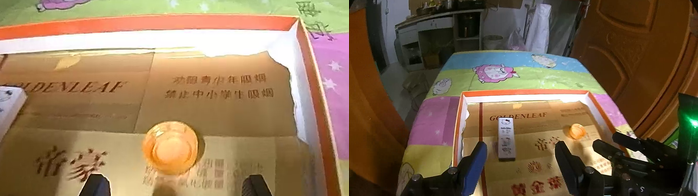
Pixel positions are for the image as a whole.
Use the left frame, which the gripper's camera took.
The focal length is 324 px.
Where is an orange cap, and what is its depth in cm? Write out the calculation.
Location: (172, 146)
Edge pixels: (141, 148), (199, 148)
Apparent span = 199 - 141 = 58 px
Real span ≈ 3.3 cm
Depth = focal length × real span / apparent span = 324 × 3.3 / 58 = 18.4 cm
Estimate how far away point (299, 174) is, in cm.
17.1
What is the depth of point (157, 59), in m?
0.249
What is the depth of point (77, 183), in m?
0.180
